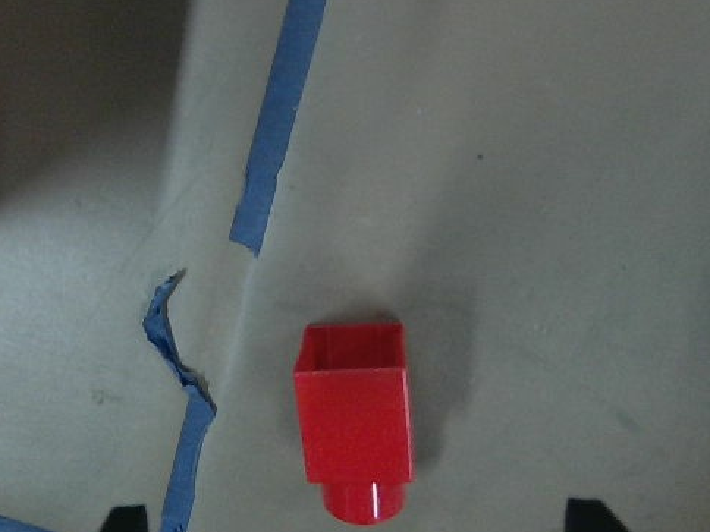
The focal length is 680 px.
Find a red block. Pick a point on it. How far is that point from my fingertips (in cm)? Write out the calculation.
Where the fingertips would meet: pixel (352, 518), depth: about 16.0 cm
Red block: pixel (352, 397), depth: about 19.1 cm
Ahead = object depth - fingertip depth = 19.1 - 16.0 = 3.1 cm
Right of the fingertips: about 0.2 cm
Down from the fingertips: about -2.3 cm
Straight-line distance = sqrt(ahead^2 + right^2 + down^2) = sqrt(3.1^2 + 0.2^2 + (-2.3)^2) = 3.9 cm
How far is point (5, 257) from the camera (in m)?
0.223
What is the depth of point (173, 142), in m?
0.205
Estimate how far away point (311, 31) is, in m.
0.191
